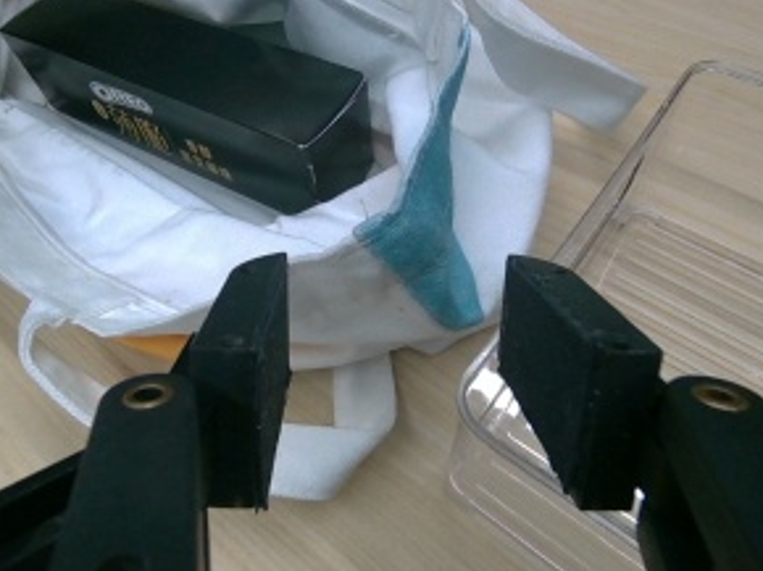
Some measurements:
narrower than 4 cm, the box at [198, 93]?
Options: No | Yes
Answer:
No
Give me a length estimate for the box at [198, 93].
Options: 11.6 cm | 19.6 cm | 6.8 cm
Answer:
19.6 cm
What's the distance from my viewpoint to the box at [198, 93]?
Options: 23.8 cm | 55.6 cm | 84.9 cm | 36.4 cm
Answer:
23.8 cm
